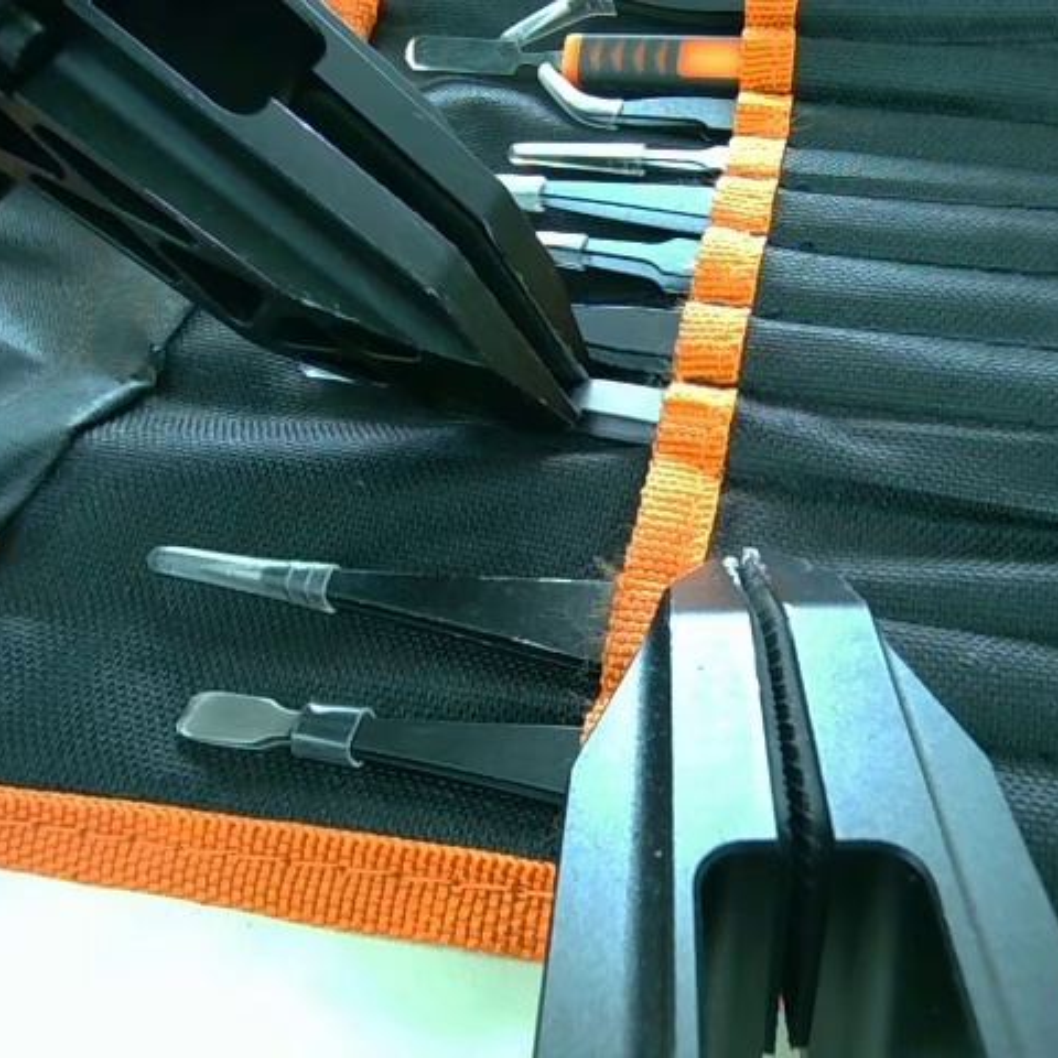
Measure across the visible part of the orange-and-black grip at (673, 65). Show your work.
Real span ≈ 3.2 cm
Edge pixels: (562, 64), (737, 67)
Span in the image = √((737 − 562)² + (67 − 64)²) = 175 px
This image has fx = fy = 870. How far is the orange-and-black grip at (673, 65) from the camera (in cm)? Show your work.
Distance = focal length × real span / span in the image = 870 × 3.2 / 175 = 15.9 cm
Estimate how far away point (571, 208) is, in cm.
14.6
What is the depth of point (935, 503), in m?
0.117
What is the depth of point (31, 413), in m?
0.129
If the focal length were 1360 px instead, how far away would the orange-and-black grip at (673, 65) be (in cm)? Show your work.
Distance = focal length × real span / span in the image = 1360 × 3.2 / 175 = 24.9 cm
